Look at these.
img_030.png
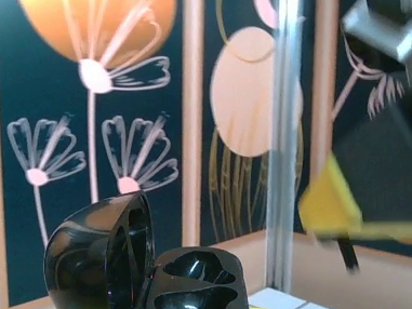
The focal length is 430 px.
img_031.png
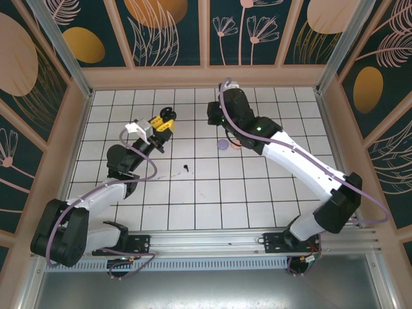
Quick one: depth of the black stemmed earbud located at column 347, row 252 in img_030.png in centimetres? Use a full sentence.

The distance from the camera to the black stemmed earbud located at column 347, row 252 in img_030.png is 21.3 cm.

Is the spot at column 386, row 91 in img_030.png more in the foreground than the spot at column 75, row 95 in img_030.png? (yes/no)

no

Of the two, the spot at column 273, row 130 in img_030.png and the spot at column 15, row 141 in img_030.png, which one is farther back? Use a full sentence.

As for the spot at column 273, row 130 in img_030.png and the spot at column 15, row 141 in img_030.png, the farther away is the spot at column 273, row 130 in img_030.png.

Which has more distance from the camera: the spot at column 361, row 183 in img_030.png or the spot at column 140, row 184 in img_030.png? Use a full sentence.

Out of the spot at column 140, row 184 in img_030.png and the spot at column 361, row 183 in img_030.png, the one further from the camera is the spot at column 140, row 184 in img_030.png.

